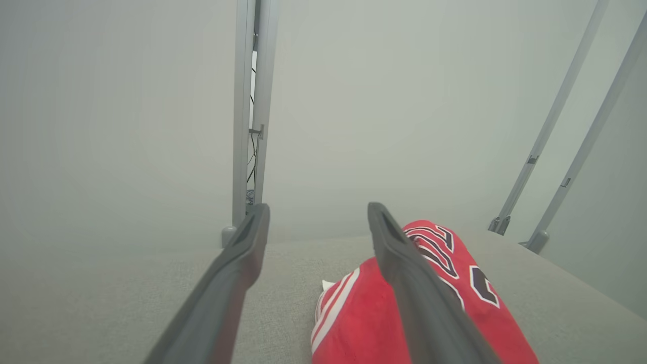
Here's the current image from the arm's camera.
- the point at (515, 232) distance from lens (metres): 1.02
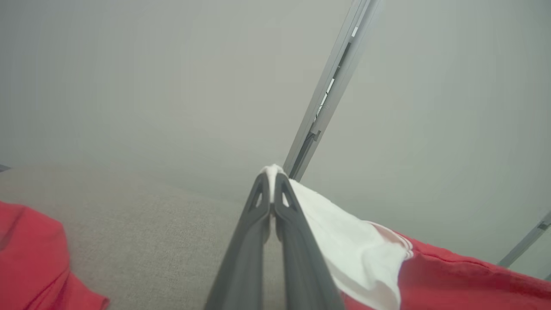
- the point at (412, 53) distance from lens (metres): 0.54
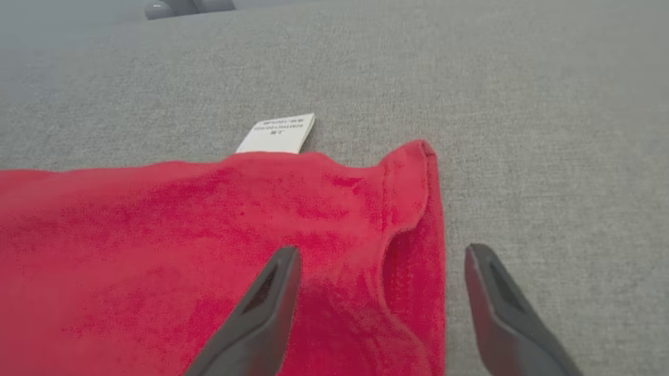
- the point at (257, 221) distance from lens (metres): 0.15
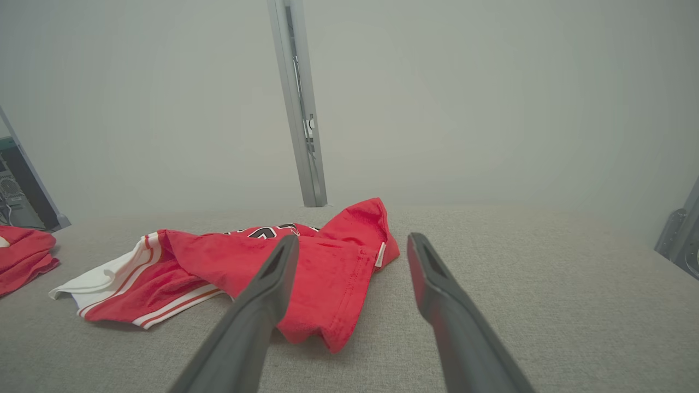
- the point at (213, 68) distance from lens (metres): 0.67
